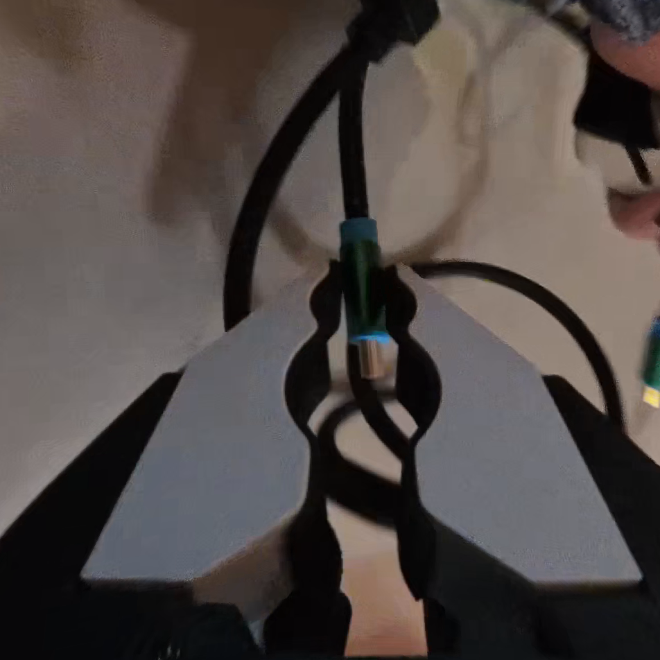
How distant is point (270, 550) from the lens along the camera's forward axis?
7.0 centimetres

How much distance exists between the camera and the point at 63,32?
0.132 meters

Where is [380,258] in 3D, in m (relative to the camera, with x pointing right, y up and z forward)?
(0.013, 0.019, 0.142)

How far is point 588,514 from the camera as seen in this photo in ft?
0.231

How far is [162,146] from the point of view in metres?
0.154

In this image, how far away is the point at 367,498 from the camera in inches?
6.76

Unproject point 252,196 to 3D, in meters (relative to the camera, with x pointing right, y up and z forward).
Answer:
(-0.022, 0.041, 0.168)

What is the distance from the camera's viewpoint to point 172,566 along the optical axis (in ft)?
0.223

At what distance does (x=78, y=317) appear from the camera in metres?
0.158

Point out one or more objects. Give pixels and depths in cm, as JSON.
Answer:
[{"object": "green HDMI plug", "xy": [358, 299], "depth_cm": 13.9}]

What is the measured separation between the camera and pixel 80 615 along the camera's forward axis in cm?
6.4

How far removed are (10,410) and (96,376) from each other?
0.073 feet
